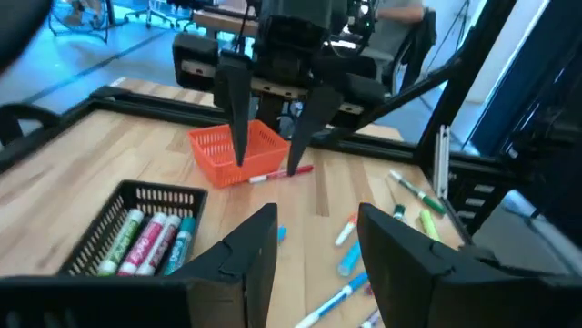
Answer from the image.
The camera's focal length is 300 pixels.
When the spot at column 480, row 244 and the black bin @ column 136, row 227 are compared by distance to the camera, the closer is the black bin @ column 136, row 227.
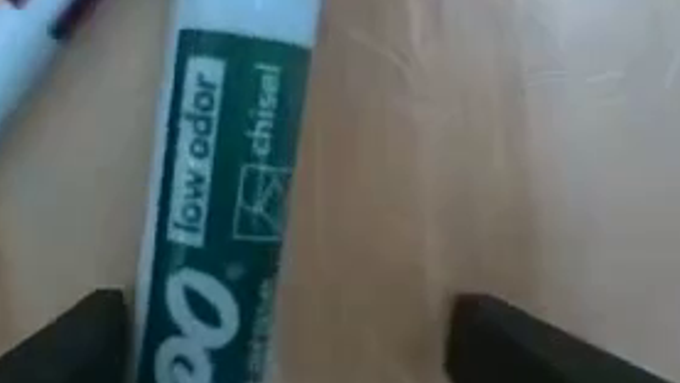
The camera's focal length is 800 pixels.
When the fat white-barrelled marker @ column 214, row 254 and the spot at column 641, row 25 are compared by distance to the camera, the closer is the fat white-barrelled marker @ column 214, row 254.
